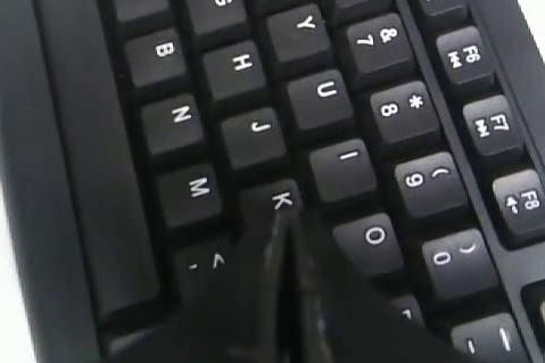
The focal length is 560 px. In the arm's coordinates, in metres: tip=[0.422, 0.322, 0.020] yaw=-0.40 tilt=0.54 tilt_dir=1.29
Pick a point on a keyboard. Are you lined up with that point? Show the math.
Keyboard: pixel (216, 49)
Going straight down, the gripper lands at: (289, 275)
Error right in the picture ~ -0.020 m
Error up in the picture ~ 0.057 m
Picture right, in the arm's axes = (cos(yaw), sin(yaw)) = (cos(-0.40), sin(-0.40)) = (0.921, -0.389)
Picture up, in the arm's axes = (-sin(yaw), cos(yaw)) = (0.389, 0.921)
Move = error right * picture right + error up * picture up = -0.020 * (0.921, -0.389) + 0.057 * (0.389, 0.921) = (0.004, 0.060) m
Goal = tip + move = (0.422, 0.322) + (0.004, 0.060) = (0.426, 0.382) m
Distance to move = sqrt(0.004**2 + 0.060**2) = 0.060 m
Lined up (within 0.02 m)? 0.060 >= 0.02, so no
